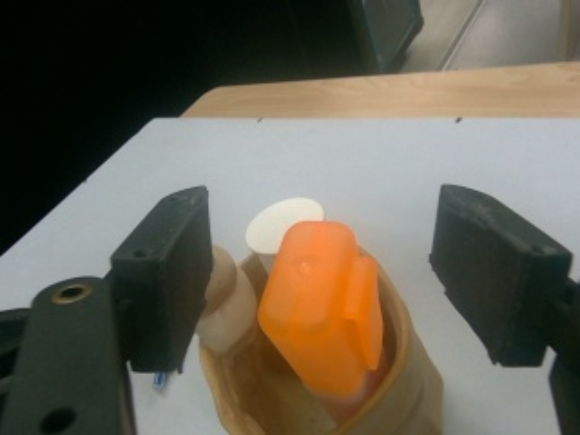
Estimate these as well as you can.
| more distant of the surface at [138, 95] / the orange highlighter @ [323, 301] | the surface at [138, 95] |
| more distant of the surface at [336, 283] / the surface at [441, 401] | the surface at [441, 401] |
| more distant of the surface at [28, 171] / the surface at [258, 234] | the surface at [28, 171] |
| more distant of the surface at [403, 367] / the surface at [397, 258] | the surface at [397, 258] |
